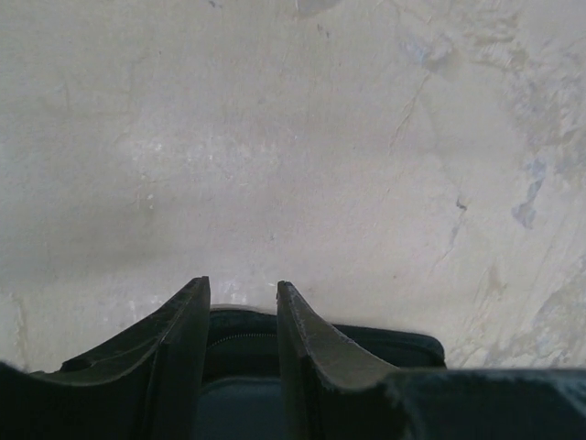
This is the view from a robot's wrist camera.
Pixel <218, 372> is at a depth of 21.5 cm.
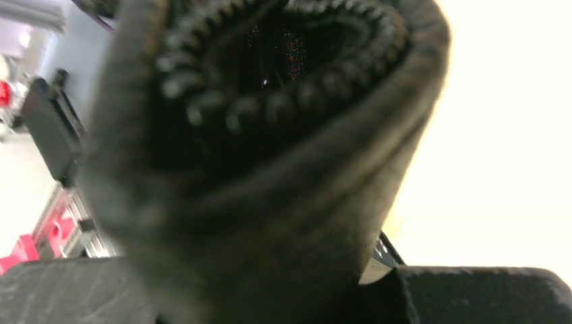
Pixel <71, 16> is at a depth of 57.2 cm.
